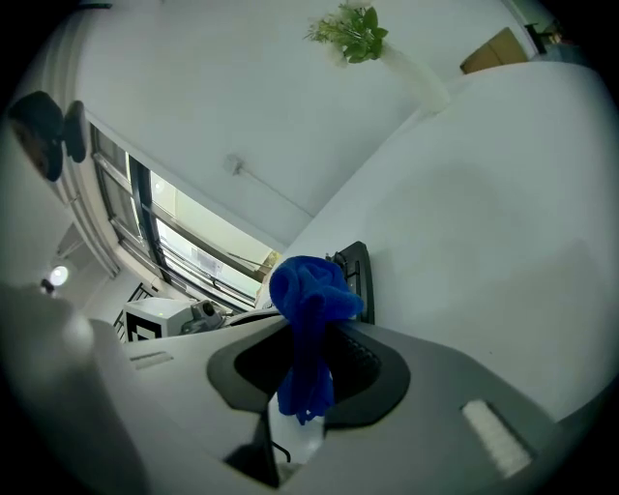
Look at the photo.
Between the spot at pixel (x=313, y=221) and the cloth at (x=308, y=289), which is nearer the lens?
The cloth at (x=308, y=289).
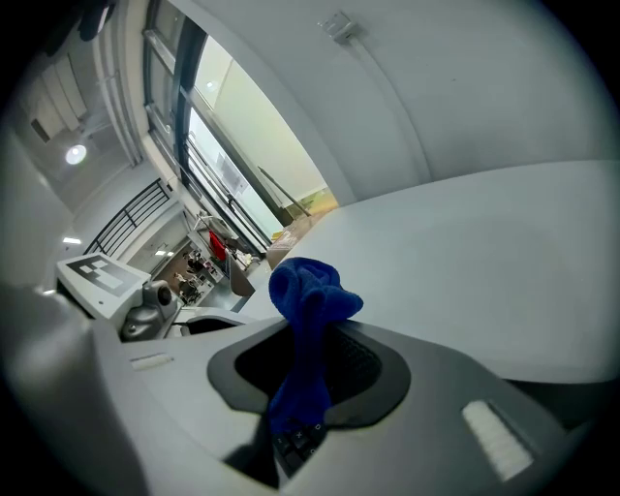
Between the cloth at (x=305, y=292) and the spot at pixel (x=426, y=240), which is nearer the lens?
The cloth at (x=305, y=292).
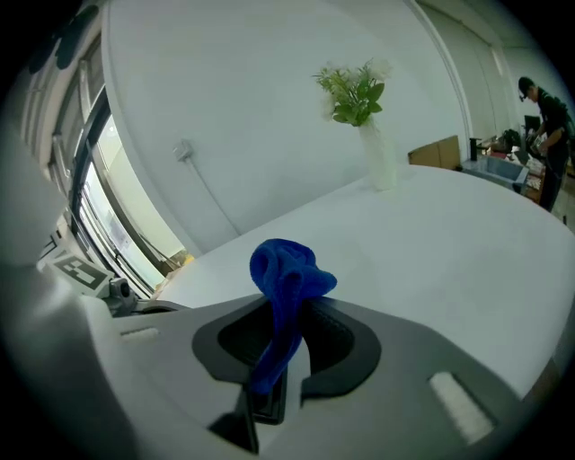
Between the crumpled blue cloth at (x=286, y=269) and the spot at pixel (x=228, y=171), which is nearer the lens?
The crumpled blue cloth at (x=286, y=269).
